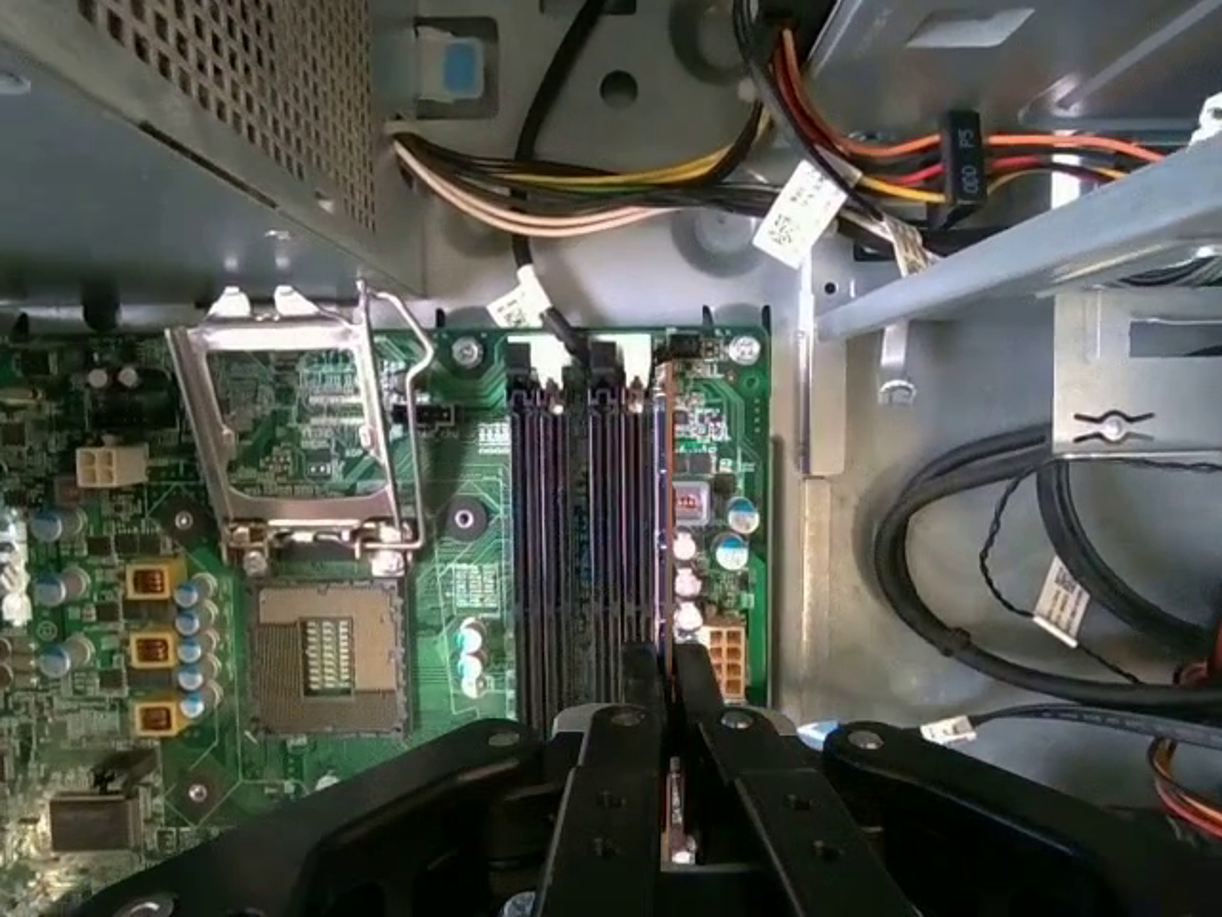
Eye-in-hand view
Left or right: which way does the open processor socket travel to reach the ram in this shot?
Right.

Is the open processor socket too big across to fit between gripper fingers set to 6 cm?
No.

